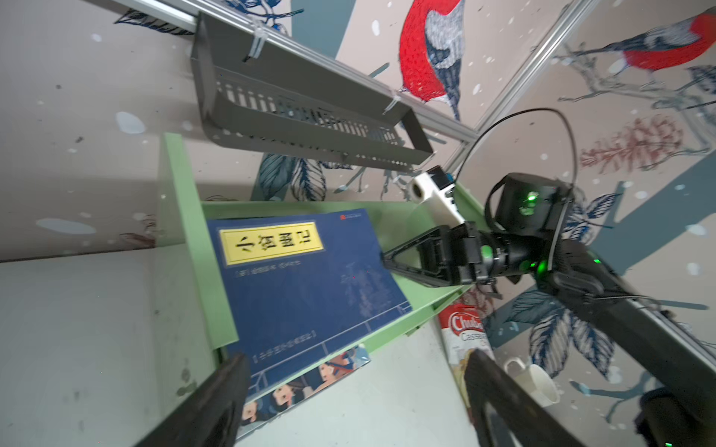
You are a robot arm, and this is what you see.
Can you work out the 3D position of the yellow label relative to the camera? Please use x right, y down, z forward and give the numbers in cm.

[-8.4, 2.1, 22.4]

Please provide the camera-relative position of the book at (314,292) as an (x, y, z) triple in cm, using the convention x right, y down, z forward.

[-3.7, 6.2, 22.4]

